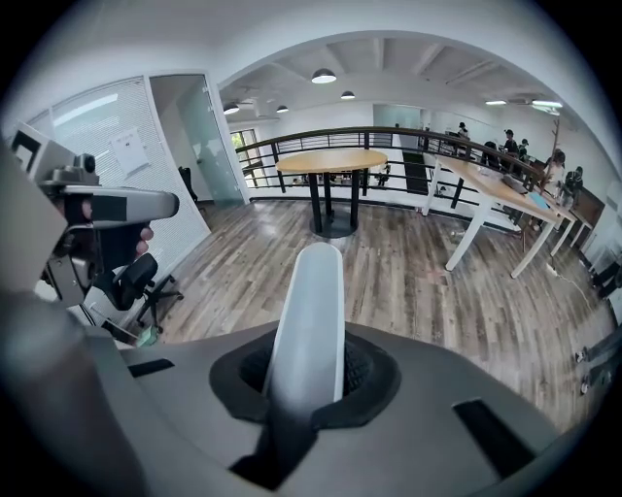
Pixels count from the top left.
Tell me how far into the scene pixel (305, 203) sits, measured from the camera. No need to be exact.
Its depth is about 2.1 metres.
Is pixel (278, 279) set back farther from the camera than pixel (389, 192)? (Y/N)
N
Pixel (268, 297): less than 1.6 metres from camera? (Y/N)
Y
How far into the scene is pixel (222, 261), counting from the camera? No need to be exact.
It's 1.5 metres away.
Depth to pixel (296, 200), please. No need to be exact.
Its depth is about 2.3 metres.
From this vantage point, how far off is pixel (232, 171)? No need to be exact.
That's 2.1 metres.
